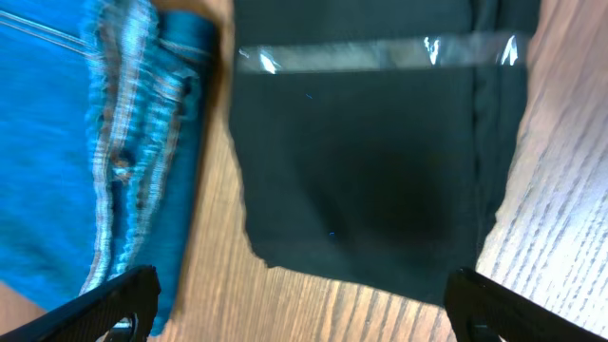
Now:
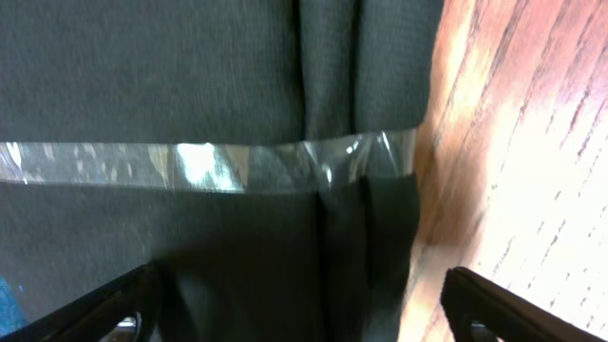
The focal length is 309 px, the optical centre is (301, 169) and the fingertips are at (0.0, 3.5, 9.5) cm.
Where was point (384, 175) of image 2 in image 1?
[508, 63]
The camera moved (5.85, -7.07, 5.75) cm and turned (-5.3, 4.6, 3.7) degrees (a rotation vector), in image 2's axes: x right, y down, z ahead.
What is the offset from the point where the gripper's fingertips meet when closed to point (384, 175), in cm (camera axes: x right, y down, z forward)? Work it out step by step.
Same point in image 1: (508, 63)
Lens distortion: small
Without the rotation = (508, 63) rotated by (5.3, -4.6, -3.7) degrees = (473, 24)
Disparity in y = 24 - 175 = -151 px
Pixels from centre = 24 - 169 = -145 px
Depth = (focal length * move down - pixels from centre * move ahead) / disparity = (309 * (-7.07) - (-145) * 5.75) / (-151) = (-2184.63 - (-833.75)) / (-151) = -1350.88 / (-151) = 8.9 cm
Right of the camera = (x - centre x) * depth / focal length = (384 - 301) * 8.9 / 309 = 2.4 cm
Down from the camera = (y - centre y) * depth / focal length = (175 - 169) * 8.9 / 309 = 0.2 cm
Offset = (right, down, depth) - fingertips = (2.4, 0.2, 8.9) - (0.0, 3.5, 9.5) = (2.4, -3.3, -0.6) cm
Is that point where the fingertips would close? no
